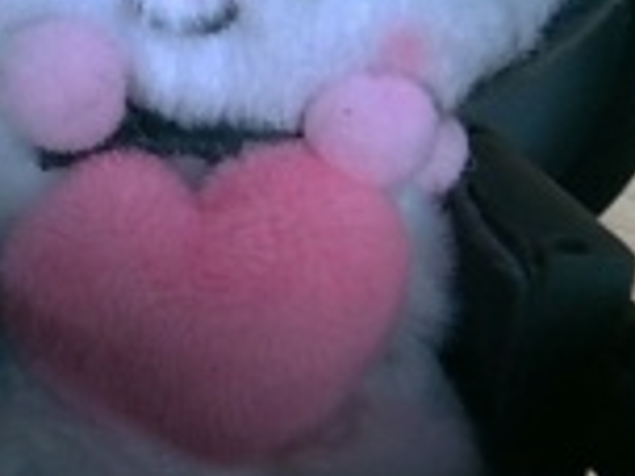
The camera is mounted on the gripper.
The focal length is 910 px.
Find the real distance, not the image one, between point 77,461 and point 390,461. A rough figure will do.
1in
Guess how far the plush toy at pixel 210,56 is from the lens.
A: 2in
B: 4in
C: 6in
D: 3in
D
How far from the camera would you say point 127,181 is?
A: 2in
B: 3in
C: 1in
D: 5in
B
Estimate the distance between the camera and point 77,461.
A: 2in
B: 3in
B
I need the actual distance from the plush toy at pixel 210,56 to point 114,331, not the on-screen one.
A: 1in
B: 2in
A
How far is point 114,331 from where the picture was taken?
A: 8in
B: 2in
C: 5in
D: 3in
D
Estimate the distance between the camera and point 269,461.
A: 3in
B: 5in
A
If I'm looking through this camera, how far away is point 294,60?
A: 3in
B: 6in
A
